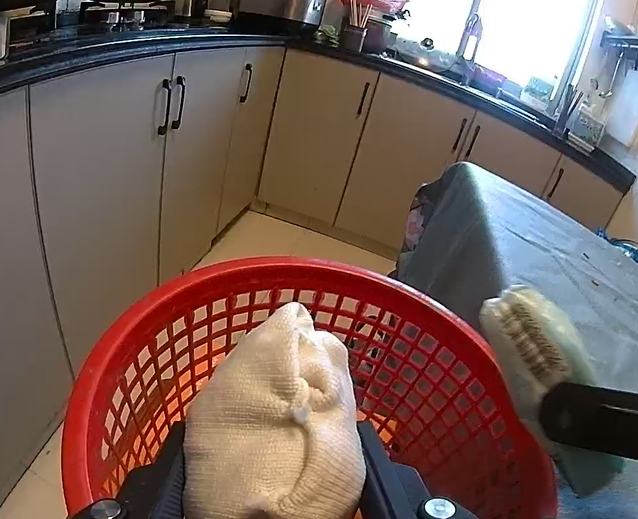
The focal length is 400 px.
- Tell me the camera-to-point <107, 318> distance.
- 0.834 meters.
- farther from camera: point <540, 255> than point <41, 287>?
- No.
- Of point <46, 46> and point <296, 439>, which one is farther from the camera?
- Point <46, 46>.
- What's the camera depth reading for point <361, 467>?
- 0.082 meters.
